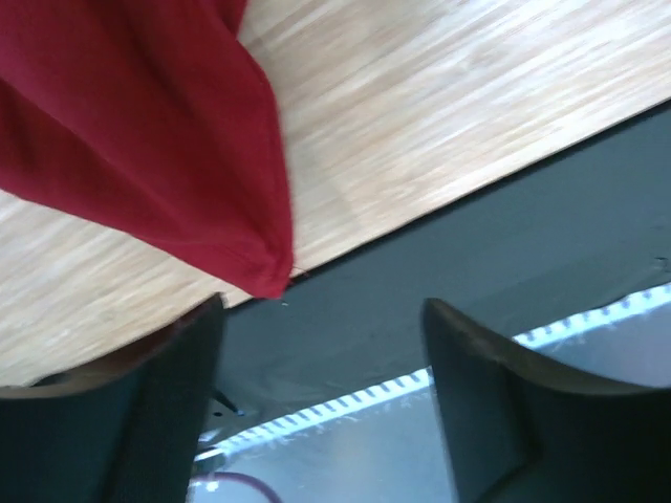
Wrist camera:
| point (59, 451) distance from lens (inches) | 2 |
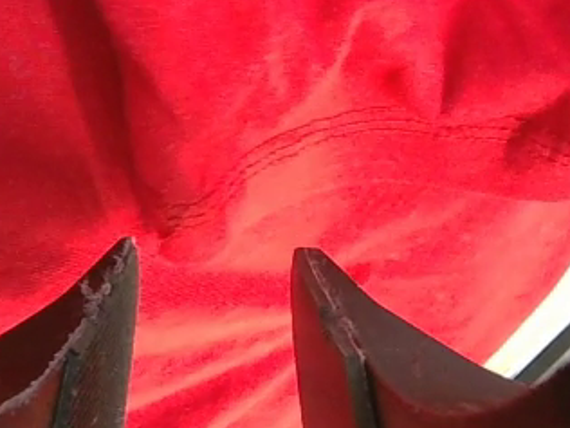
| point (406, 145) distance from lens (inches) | 7 |
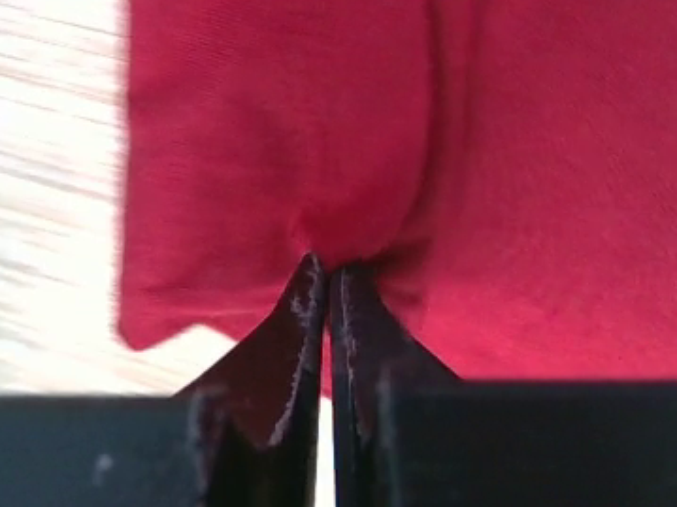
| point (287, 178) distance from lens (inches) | 6 |
